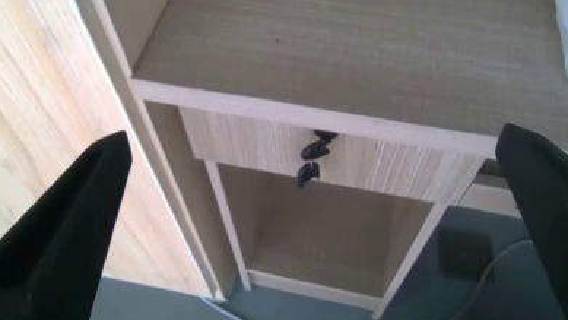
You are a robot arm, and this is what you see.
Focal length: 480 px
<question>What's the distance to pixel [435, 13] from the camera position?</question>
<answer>465 millimeters</answer>
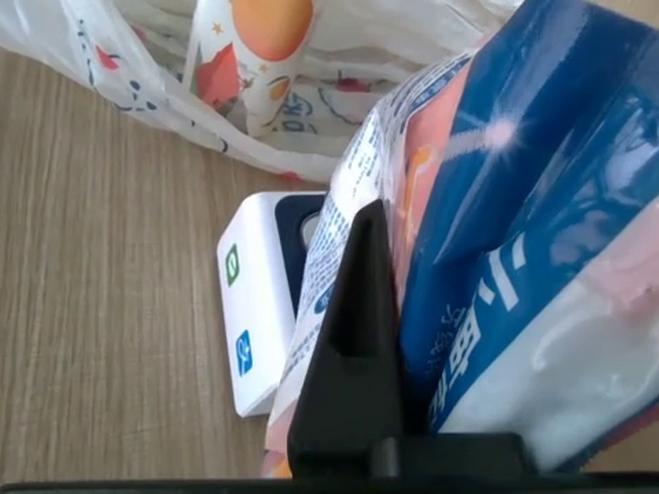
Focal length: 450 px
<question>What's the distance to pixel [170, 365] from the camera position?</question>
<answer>217 millimeters</answer>
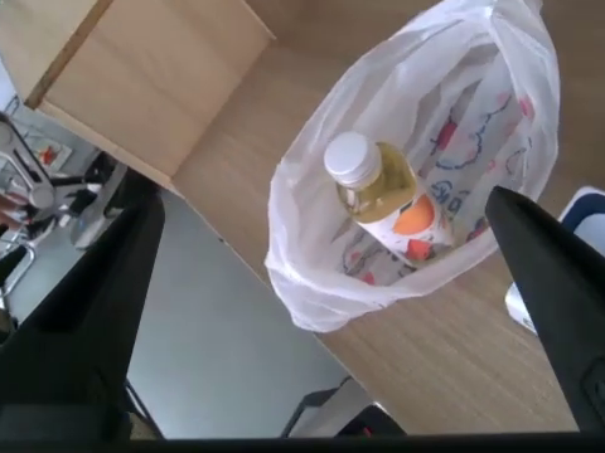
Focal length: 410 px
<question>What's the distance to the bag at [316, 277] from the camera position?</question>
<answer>375 millimeters</answer>
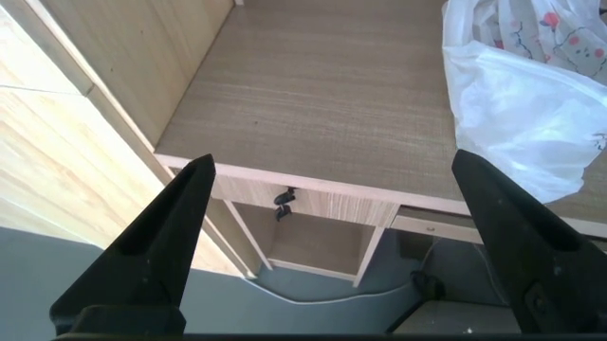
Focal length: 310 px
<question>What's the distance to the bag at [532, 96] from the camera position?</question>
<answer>288 millimeters</answer>
